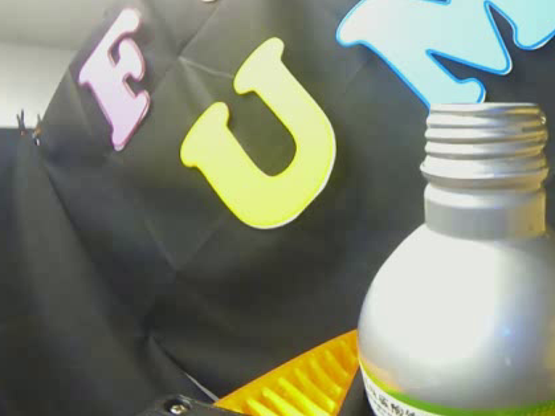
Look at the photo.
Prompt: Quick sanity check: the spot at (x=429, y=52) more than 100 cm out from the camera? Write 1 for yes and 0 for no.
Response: 0

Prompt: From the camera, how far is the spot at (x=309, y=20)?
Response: The camera is 67.6 cm from the spot at (x=309, y=20).

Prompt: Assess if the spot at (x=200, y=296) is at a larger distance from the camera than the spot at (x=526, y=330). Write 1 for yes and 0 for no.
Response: 1

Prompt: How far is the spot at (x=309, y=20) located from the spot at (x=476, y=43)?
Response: They're about 29.0 cm apart.

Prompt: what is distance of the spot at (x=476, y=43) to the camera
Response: 53.7 cm, roughly.

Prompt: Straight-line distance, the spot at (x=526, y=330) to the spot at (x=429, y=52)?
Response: It's about 60.1 cm.

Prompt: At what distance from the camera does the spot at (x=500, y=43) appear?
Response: Estimated at 51.9 cm.

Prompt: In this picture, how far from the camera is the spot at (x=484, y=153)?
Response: 8.2 cm from the camera.

